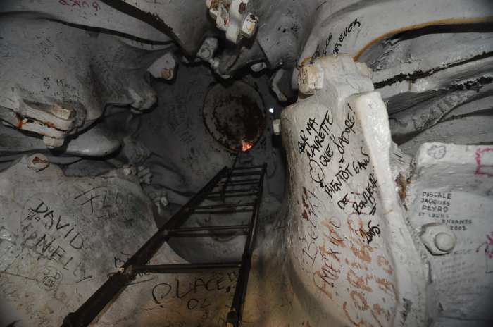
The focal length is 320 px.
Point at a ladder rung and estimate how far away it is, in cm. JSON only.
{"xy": [184, 268], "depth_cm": 113.7}
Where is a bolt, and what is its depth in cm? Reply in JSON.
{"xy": [438, 238], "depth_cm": 71.6}
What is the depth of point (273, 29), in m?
1.560
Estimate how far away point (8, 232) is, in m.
1.201
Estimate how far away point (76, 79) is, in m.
1.391
